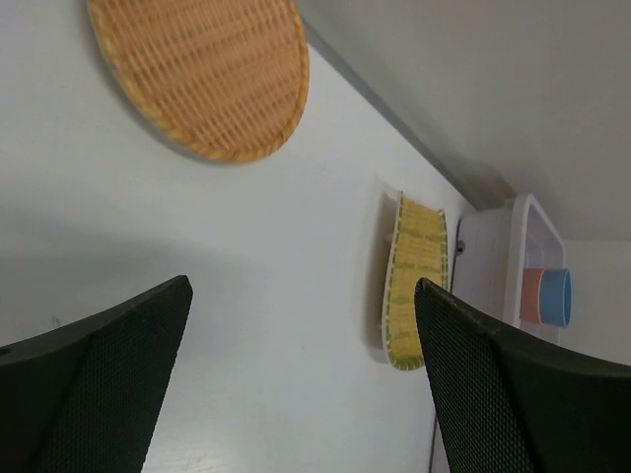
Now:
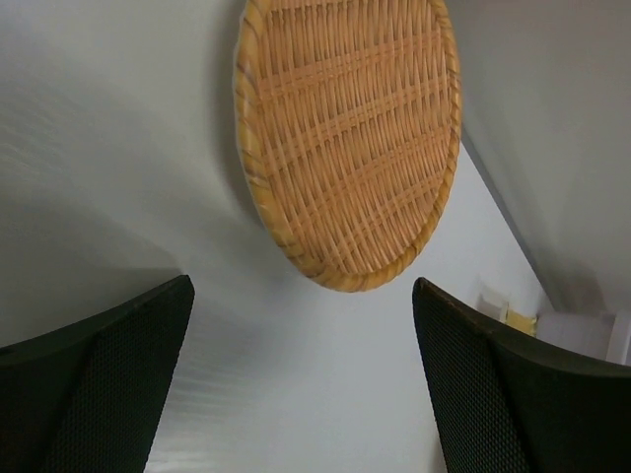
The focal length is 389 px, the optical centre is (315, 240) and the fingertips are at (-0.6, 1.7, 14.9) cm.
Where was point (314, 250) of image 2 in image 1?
[186, 130]
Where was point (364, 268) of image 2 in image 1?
[235, 147]
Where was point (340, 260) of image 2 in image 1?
[212, 139]
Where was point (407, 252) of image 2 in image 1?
[275, 139]
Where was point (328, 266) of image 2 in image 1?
[200, 142]
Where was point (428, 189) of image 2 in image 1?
[288, 92]
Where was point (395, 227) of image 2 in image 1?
[263, 120]
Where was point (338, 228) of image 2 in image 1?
[207, 118]
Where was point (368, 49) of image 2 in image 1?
out of view
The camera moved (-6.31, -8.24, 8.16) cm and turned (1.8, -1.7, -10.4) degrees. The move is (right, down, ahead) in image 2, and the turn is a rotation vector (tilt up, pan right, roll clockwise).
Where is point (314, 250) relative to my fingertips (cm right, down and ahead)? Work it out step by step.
In image 1: (186, 130)
Lens distortion: small
Corrected for the turn = (186, 130) rotated by (-1.8, 1.7, 10.4) degrees = (220, 124)
Disparity in y = 124 - 250 = -126 px
Pixels from centre = 124 - 240 = -116 px
Depth = (focal length * move down - pixels from centre * move ahead) / disparity = (389 * (-8.24) - (-116) * 8.16) / (-126) = (-3205.36 - (-946.56)) / (-126) = -2258.8 / (-126) = 17.9 cm
Right of the camera = (x - centre x) * depth / focal length = (314 - 315) * 17.9 / 389 = 0.0 cm
Down from the camera = (y - centre y) * depth / focal length = (250 - 240) * 17.9 / 389 = 0.5 cm
From the fingertips = (right, down, depth) - fingertips = (0.0, 0.5, 17.9) - (-0.6, 1.7, 14.9) = (0.6, -1.2, 3.0) cm
Would closing now pinch that exact spot? no
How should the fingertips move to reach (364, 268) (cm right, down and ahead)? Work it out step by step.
In image 1: (235, 147)
Lens distortion: small
Corrected for the turn = (235, 147) rotated by (-1.8, 1.7, 10.4) degrees = (264, 149)
Disparity in y = 149 - 268 = -119 px
Pixels from centre = 149 - 240 = -91 px
Depth = (focal length * move down - pixels from centre * move ahead) / disparity = (389 * (-8.24) - (-91) * 8.16) / (-119) = (-3205.36 - (-742.56)) / (-119) = -2462.8 / (-119) = 20.7 cm
Right of the camera = (x - centre x) * depth / focal length = (364 - 315) * 20.7 / 389 = 2.6 cm
Down from the camera = (y - centre y) * depth / focal length = (268 - 240) * 20.7 / 389 = 1.5 cm
From the fingertips = (right, down, depth) - fingertips = (2.6, 1.5, 20.7) - (-0.6, 1.7, 14.9) = (3.2, -0.2, 5.8) cm
Would closing now pinch that exact spot? no
